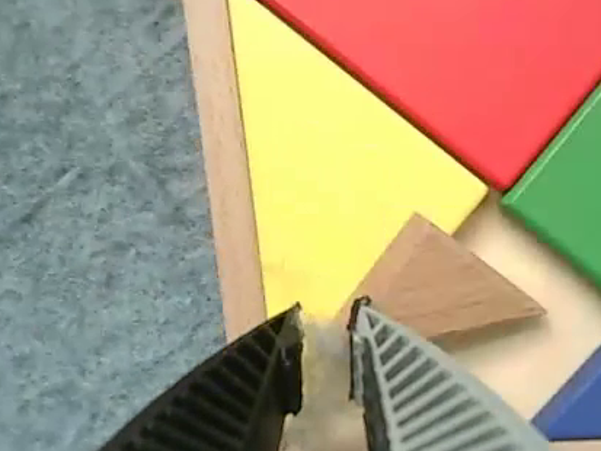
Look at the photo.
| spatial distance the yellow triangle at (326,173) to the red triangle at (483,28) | 4 centimeters |
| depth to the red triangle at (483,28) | 13 centimeters |
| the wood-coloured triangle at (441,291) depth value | 13 centimeters |
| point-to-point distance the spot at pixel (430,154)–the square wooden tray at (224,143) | 4 centimeters |
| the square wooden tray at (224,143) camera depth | 14 centimeters |
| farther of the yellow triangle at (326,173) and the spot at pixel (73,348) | The spot at pixel (73,348) |
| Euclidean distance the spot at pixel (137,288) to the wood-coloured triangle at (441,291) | 7 centimeters |
